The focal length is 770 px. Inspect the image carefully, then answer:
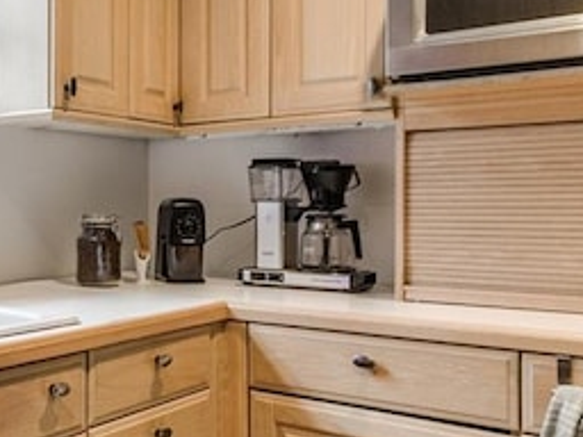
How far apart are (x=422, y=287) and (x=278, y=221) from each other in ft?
1.44

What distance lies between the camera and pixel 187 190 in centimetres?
267

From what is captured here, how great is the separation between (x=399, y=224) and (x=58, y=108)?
3.08 ft

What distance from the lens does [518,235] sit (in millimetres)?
2031

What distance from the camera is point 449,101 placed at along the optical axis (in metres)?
2.06

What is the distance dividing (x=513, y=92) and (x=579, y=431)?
818 mm

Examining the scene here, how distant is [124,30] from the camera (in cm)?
209

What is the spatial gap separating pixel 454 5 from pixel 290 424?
1037 millimetres

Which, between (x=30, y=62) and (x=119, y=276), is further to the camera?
(x=119, y=276)

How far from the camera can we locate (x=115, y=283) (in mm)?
2250

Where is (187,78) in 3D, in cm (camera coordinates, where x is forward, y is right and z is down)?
(232, -32, -42)

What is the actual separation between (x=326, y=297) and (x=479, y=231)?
16.0 inches

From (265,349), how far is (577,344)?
0.65m

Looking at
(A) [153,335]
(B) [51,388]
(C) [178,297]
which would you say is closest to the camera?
(B) [51,388]

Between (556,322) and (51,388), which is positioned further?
(556,322)

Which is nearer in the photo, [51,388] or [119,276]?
[51,388]

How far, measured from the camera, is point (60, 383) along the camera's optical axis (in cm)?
141

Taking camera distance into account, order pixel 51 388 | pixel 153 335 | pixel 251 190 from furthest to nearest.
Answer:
1. pixel 251 190
2. pixel 153 335
3. pixel 51 388

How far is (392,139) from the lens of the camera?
7.68ft

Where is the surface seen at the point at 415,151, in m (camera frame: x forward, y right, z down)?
(2.13, 0.30, -0.17)

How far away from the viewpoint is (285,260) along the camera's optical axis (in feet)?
7.77

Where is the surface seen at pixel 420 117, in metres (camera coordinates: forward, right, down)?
(2.10, 0.31, -0.26)

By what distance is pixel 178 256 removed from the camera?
7.54 feet
